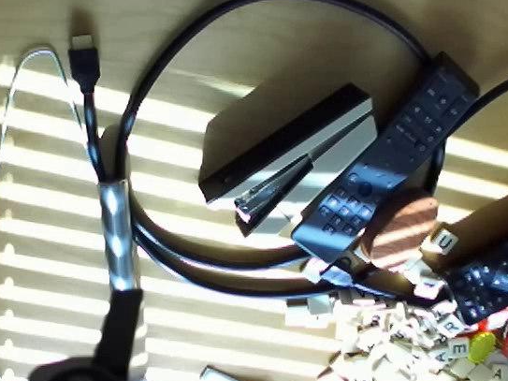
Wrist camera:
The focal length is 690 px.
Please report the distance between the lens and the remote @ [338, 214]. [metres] 0.535 metres
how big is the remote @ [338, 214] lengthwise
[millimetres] 176 millimetres
